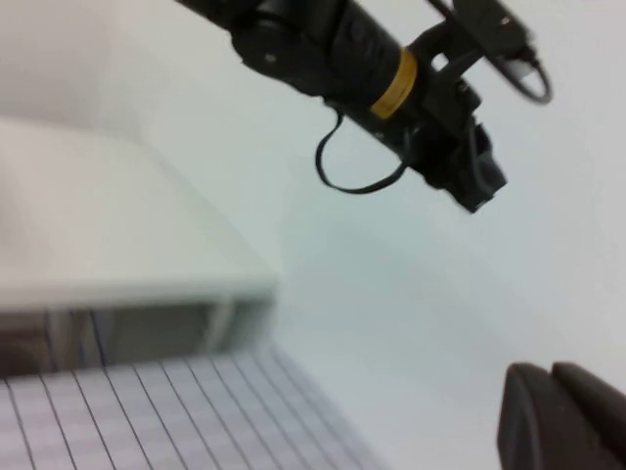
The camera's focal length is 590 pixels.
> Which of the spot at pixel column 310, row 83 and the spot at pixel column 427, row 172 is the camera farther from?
The spot at pixel column 427, row 172.
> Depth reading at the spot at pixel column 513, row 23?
~42.9 cm.
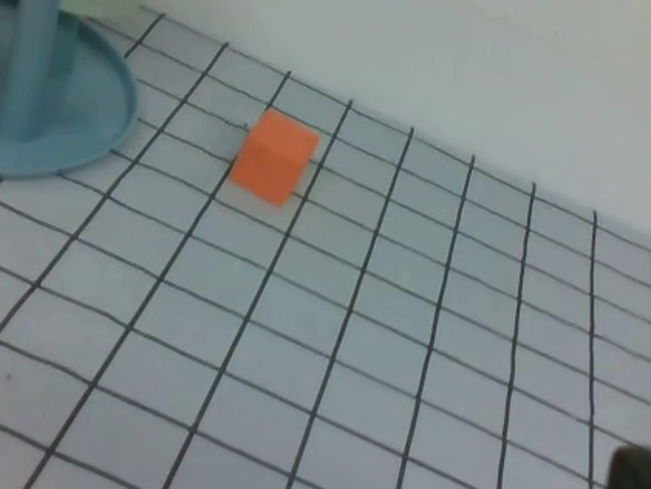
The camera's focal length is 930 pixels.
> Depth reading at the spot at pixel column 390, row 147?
~56.2 cm.
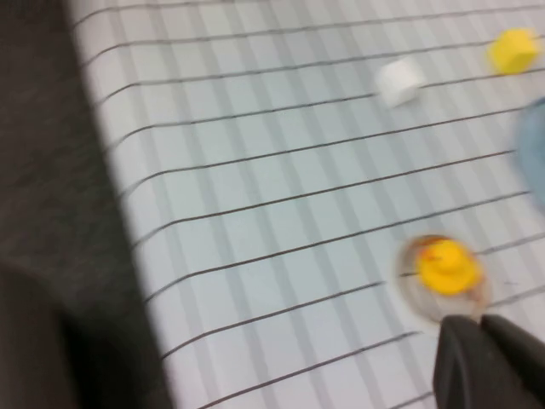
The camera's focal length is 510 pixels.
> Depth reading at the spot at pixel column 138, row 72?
~43.7 cm.
